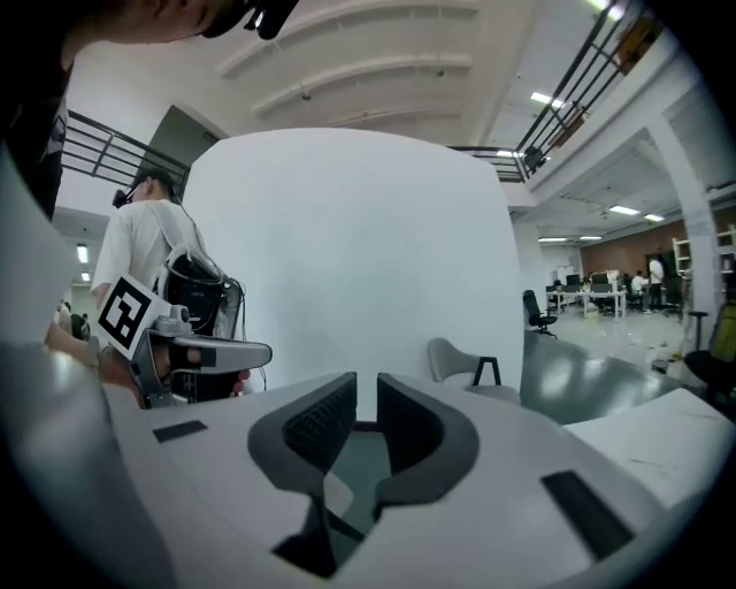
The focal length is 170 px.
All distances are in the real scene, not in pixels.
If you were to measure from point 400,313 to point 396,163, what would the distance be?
1162 mm

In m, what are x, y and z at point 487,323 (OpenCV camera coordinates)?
(0.824, 0.231, 1.055)

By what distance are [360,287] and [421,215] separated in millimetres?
670

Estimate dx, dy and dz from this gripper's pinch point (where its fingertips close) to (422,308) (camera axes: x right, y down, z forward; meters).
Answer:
(0.374, 0.071, 1.031)

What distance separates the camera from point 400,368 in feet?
3.758

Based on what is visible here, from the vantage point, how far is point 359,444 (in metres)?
1.021

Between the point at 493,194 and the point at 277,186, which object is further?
the point at 277,186

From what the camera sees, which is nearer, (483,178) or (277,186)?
(483,178)

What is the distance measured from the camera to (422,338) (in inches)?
44.48

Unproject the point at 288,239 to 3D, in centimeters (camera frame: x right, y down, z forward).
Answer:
(-65.4, -41.4, 130.8)

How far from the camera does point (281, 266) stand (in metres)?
1.309

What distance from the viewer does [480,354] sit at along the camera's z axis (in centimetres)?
105.2

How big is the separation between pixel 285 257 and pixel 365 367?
105.3 centimetres

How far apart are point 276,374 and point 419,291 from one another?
133.9cm

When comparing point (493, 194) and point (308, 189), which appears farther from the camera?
point (308, 189)

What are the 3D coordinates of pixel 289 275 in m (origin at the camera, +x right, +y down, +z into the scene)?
(-0.625, -0.119, 1.294)

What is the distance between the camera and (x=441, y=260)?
1123 mm

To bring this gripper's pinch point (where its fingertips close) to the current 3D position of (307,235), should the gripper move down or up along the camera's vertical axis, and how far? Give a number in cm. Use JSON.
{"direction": "up", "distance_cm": 48.7}

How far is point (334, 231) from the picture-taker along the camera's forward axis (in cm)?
124.6

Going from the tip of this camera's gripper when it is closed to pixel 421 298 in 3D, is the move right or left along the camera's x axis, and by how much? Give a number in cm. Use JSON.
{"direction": "right", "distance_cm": 36.6}

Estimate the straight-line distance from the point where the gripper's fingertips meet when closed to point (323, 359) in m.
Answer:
1.269

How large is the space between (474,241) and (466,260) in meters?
0.159

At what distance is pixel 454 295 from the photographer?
3.615 ft

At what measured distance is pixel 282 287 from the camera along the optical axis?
1302 millimetres

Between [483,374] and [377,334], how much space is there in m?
0.785
